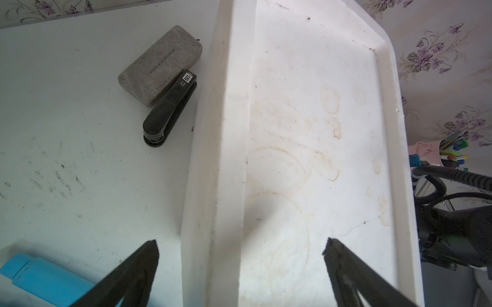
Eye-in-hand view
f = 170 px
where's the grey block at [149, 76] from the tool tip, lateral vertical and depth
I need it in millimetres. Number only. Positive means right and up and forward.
(-167, +62, +271)
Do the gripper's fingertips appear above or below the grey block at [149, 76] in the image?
below
